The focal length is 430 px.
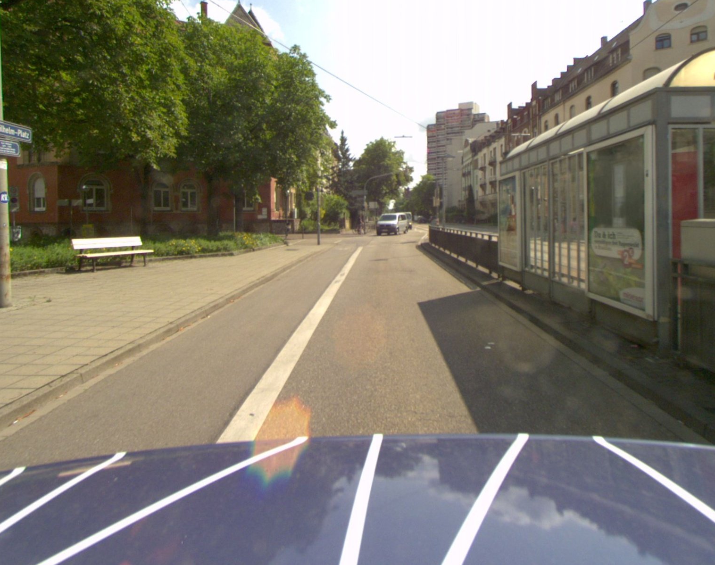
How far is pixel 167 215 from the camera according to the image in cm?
3359

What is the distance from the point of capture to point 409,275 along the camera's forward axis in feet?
39.2

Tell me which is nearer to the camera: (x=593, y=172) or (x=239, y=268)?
(x=593, y=172)

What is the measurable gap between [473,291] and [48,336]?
728cm

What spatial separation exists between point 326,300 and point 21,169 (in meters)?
31.7

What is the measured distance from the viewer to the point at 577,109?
44.8 m

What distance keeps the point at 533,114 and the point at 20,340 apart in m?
65.0

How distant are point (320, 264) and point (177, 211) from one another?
22595 millimetres

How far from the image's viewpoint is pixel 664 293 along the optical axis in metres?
3.85

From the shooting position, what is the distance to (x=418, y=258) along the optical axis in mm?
16384

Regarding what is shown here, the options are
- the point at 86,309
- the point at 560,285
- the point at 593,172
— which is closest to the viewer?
the point at 593,172

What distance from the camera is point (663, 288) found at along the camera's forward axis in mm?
3884

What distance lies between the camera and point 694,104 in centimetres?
357

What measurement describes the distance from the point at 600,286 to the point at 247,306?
6.26 meters

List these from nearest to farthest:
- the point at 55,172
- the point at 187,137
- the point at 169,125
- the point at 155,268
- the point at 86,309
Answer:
the point at 86,309 → the point at 155,268 → the point at 169,125 → the point at 187,137 → the point at 55,172

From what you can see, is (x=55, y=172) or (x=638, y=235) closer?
(x=638, y=235)

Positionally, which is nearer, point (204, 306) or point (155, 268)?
point (204, 306)

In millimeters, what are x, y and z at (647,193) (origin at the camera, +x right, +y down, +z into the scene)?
(2718, -825, 3810)

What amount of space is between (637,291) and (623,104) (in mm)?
2185

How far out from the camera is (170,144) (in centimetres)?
1458

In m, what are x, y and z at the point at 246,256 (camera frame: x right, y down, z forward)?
(-4.38, -1.08, 17.35)

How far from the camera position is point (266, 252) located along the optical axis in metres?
19.7

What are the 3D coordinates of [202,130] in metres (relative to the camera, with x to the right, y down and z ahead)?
(-7.27, -7.14, 19.77)
